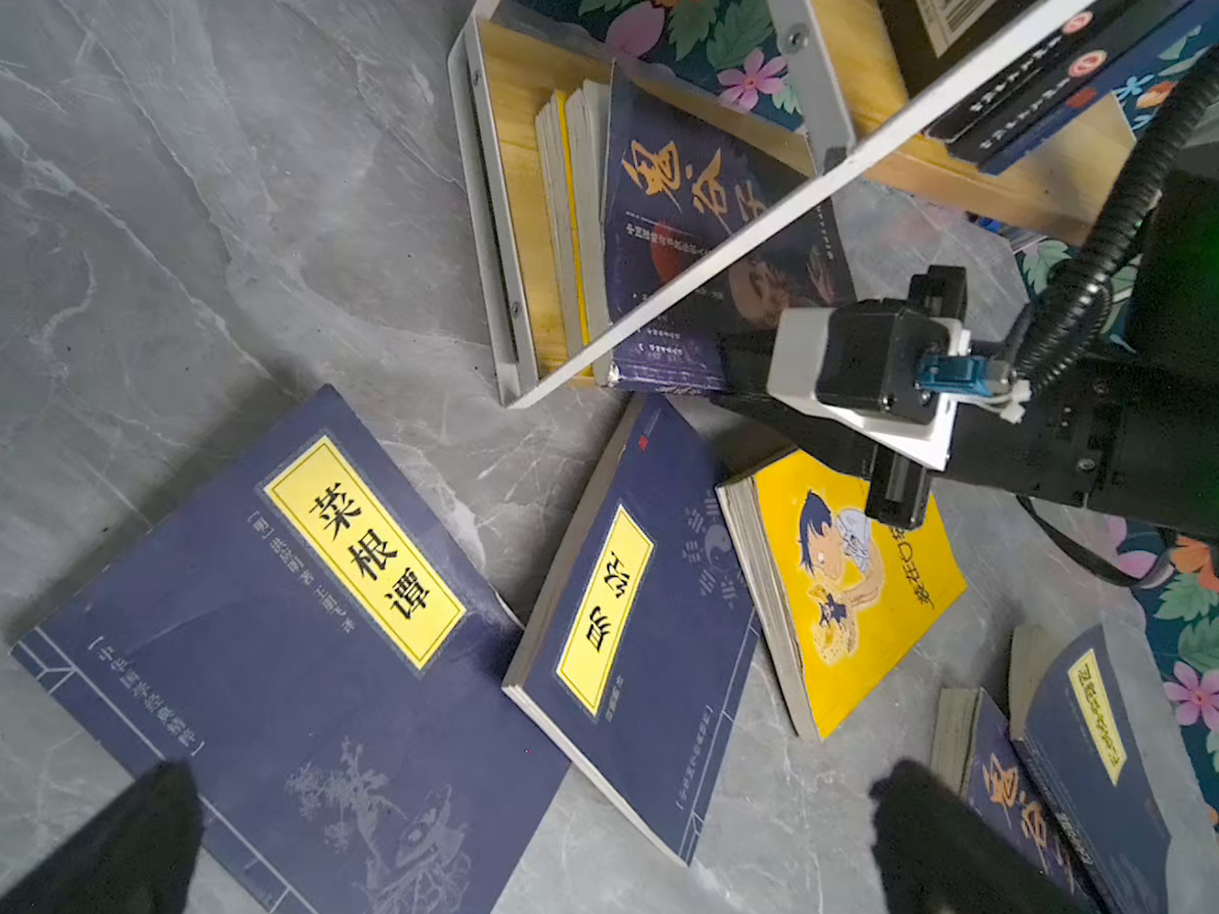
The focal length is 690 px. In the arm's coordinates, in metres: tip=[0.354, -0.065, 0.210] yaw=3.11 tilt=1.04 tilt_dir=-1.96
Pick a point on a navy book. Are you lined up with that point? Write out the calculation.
Navy book: at (296, 642)
Going straight down, the gripper lands at: (252, 797)
Gap right in the image ≈ 0.006 m
Gap up in the image ≈ 0.047 m
Image right, in the arm's axes = (cos(yaw), sin(yaw)) = (cos(3.11), sin(3.11)) = (-1.000, 0.032)
Image up, in the arm's axes = (-sin(yaw), cos(yaw)) = (-0.032, -1.000)
Move = gap right × image right + gap up × image up = 0.006 × (-1.000, 0.032) + 0.047 × (-0.032, -1.000) = (-0.008, -0.047) m
New position = tip + move = (0.354, -0.065) + (-0.008, -0.047) = (0.346, -0.112) m
Distance to move = √((-0.008)² + (-0.047)²) = 0.048 m
Lined up (within 0.02 m)? 0.048 ≥ 0.02, so no
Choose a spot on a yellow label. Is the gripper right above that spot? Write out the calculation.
Yellow label: at (324, 495)
Going straight down, the gripper lands at: (252, 797)
Gap right in the image ≈ 0.006 m
Gap up in the image ≈ 0.097 m
Image right, in the arm's axes = (cos(yaw), sin(yaw)) = (cos(3.11), sin(3.11)) = (-1.000, 0.032)
Image up, in the arm's axes = (-sin(yaw), cos(yaw)) = (-0.032, -1.000)
Move = gap right × image right + gap up × image up = 0.006 × (-1.000, 0.032) + 0.097 × (-0.032, -1.000) = (-0.009, -0.097) m
New position = tip + move = (0.354, -0.065) + (-0.009, -0.097) = (0.345, -0.162) m
Distance to move = √((-0.009)² + (-0.097)²) = 0.097 m
Lined up (within 0.02 m)? 0.097 ≥ 0.02, so no
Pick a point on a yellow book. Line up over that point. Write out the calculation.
Yellow book: at (854, 586)
Going straight down, the gripper lands at: (252, 797)
Gap right in the image ≈ 0.333 m
Gap up in the image ≈ 0.104 m
Image right, in the arm's axes = (cos(yaw), sin(yaw)) = (cos(3.11), sin(3.11)) = (-1.000, 0.032)
Image up, in the arm's axes = (-sin(yaw), cos(yaw)) = (-0.032, -1.000)
Move = gap right × image right + gap up × image up = 0.333 × (-1.000, 0.032) + 0.104 × (-0.032, -1.000) = (-0.336, -0.093) m
New position = tip + move = (0.354, -0.065) + (-0.336, -0.093) = (0.018, -0.158) m
Distance to move = √((-0.336)² + (-0.093)²) = 0.349 m
Lined up before moving (within 0.02 m)? 0.349 ≥ 0.02, so no
